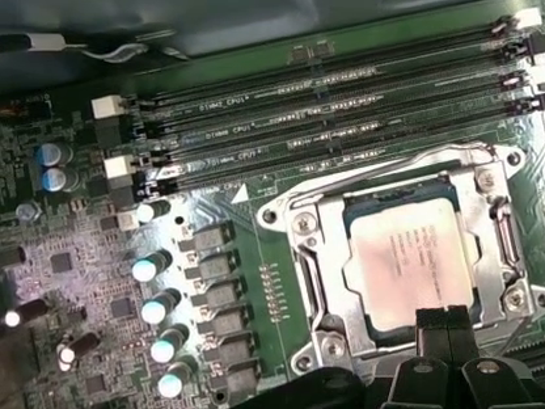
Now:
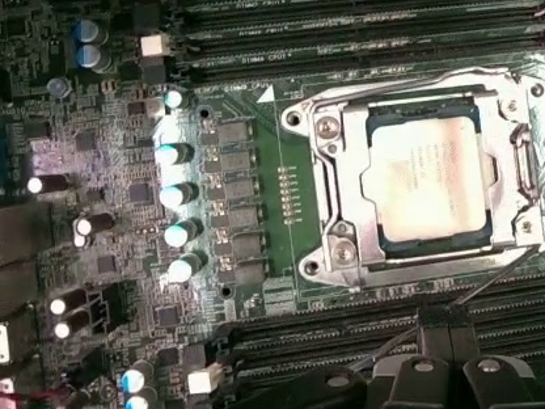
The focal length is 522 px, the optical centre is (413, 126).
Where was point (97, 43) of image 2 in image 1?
[62, 164]
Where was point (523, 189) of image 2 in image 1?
[508, 262]
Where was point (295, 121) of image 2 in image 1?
[272, 218]
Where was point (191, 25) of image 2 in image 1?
[156, 134]
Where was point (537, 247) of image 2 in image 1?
[529, 318]
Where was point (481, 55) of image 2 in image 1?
[454, 130]
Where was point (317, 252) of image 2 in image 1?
[308, 347]
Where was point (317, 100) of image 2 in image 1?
[292, 195]
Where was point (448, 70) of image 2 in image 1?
[422, 149]
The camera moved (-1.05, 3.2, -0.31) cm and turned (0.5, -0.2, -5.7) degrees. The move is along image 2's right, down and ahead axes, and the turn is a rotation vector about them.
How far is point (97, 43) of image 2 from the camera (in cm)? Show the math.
In image 1: (62, 164)
Lens distortion: too large to triangulate
Depth ≈ 18.4 cm
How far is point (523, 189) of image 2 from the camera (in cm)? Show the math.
In image 1: (508, 262)
Lens distortion: small
Without the rotation = (508, 262) rotated by (-0.5, 0.2, 5.7) degrees = (496, 276)
Parallax in y = 276 - 189 = 87 px
Pixels from centre = 276 - 126 = 150 px
Depth = (focal length * move down - pixels from centre * move ahead) / parallax = (522 * 3.2 - 150 * (-0.31)) / 87 = (1670.4 - (-46.5)) / 87 = 1716.9 / 87 = 19.7 cm
